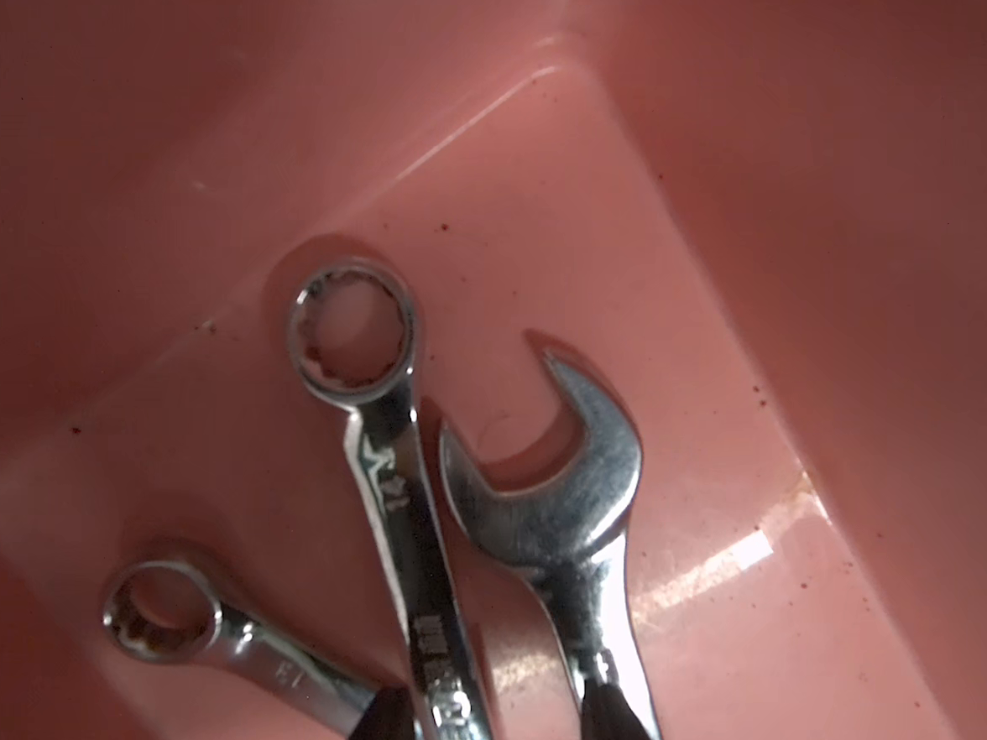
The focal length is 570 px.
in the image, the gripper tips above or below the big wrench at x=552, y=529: Below.
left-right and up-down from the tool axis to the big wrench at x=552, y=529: 0.8 centimeters to the right, 2.4 centimeters up.
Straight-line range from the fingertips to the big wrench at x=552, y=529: 2.9 centimeters.
